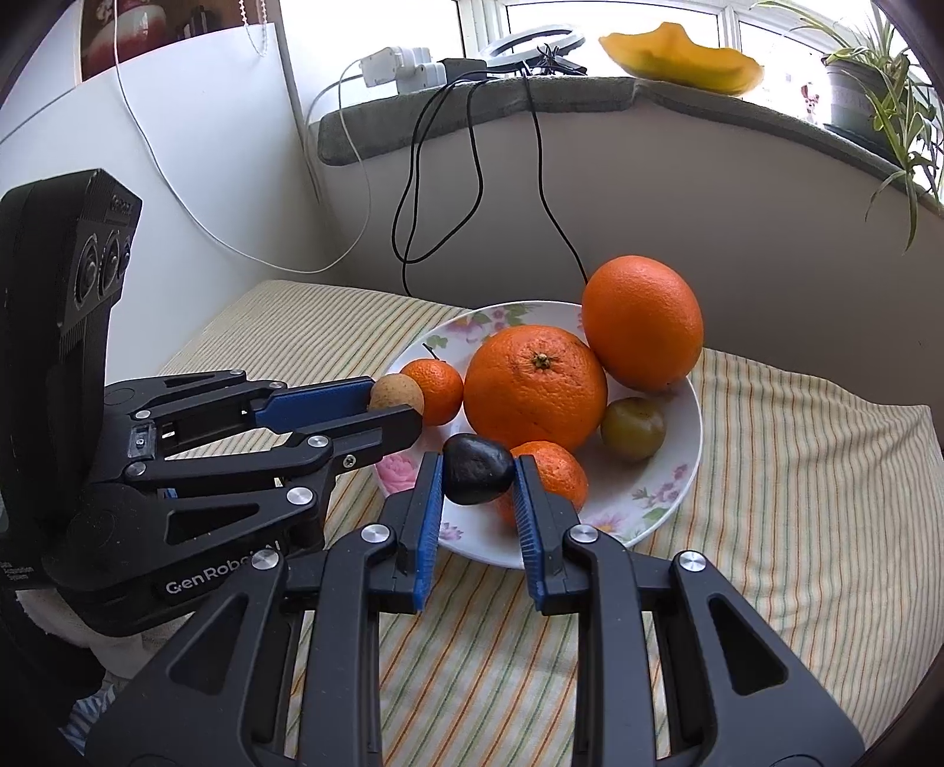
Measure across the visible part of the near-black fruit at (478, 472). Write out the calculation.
Real span ~ 2.2 cm
Edge pixels: (478, 436), (478, 504)
Span in the image = 504 - 436 = 68 px
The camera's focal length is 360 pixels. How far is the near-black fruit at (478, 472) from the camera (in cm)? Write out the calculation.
Distance = focal length * real span / span in the image = 360 * 2.2 / 68 = 11.6 cm
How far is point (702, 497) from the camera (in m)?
0.16
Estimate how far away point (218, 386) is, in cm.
13.3
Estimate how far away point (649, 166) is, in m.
0.28
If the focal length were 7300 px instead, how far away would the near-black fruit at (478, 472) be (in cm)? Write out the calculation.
Distance = focal length * real span / span in the image = 7300 * 2.2 / 68 = 236.2 cm
